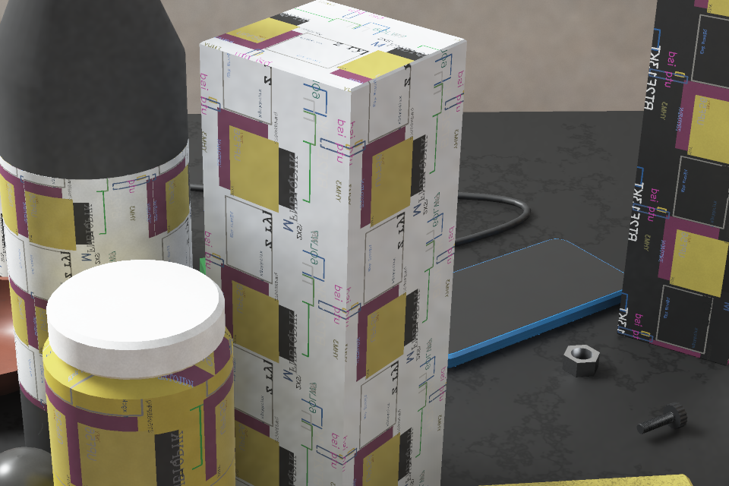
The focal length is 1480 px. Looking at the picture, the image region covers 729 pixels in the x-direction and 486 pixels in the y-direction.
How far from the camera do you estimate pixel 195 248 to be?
0.834 metres

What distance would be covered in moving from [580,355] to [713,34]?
0.171m

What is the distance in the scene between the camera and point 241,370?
58.9 centimetres

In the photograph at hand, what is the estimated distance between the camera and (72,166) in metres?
0.558

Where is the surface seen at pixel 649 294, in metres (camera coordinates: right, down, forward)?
(0.143, 0.026, 0.742)

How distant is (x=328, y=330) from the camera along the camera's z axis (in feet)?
1.801

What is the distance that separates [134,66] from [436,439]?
0.203 meters

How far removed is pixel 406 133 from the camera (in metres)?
0.535

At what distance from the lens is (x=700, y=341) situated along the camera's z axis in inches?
29.06

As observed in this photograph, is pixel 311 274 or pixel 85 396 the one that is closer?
pixel 85 396

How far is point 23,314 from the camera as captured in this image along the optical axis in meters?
0.602

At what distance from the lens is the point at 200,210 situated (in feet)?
2.876

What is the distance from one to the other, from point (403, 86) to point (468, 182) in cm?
40.1

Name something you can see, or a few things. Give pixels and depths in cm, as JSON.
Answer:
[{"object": "jar", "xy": [140, 378], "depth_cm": 50.2}]

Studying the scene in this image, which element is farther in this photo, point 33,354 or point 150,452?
point 33,354

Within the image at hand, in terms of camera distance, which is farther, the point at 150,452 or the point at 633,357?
the point at 633,357

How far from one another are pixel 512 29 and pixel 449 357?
19.13 inches

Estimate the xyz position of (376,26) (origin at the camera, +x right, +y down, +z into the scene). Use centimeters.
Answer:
(0.4, -8.2, 55.8)
